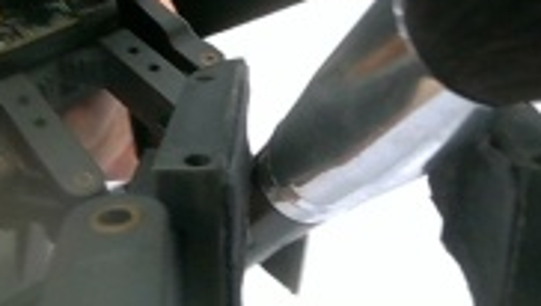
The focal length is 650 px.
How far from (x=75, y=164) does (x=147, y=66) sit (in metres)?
0.044

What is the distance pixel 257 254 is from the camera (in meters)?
0.152

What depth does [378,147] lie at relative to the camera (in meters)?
0.080

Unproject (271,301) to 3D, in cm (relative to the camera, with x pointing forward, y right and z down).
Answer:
(26.3, 0.1, 5.8)

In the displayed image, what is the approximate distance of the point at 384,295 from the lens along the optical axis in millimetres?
247

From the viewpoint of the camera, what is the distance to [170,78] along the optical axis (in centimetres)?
18.6

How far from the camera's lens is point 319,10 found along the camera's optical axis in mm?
470

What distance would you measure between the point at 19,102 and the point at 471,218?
0.123 meters

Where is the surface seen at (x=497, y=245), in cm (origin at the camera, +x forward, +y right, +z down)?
(7.9, 2.7, 1.1)

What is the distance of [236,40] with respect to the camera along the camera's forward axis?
47.4cm

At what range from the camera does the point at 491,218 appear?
0.080 m

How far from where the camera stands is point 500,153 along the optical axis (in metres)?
0.076

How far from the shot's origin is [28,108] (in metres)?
0.165

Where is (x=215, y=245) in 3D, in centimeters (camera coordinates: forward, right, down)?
(7.9, -0.6, 1.1)
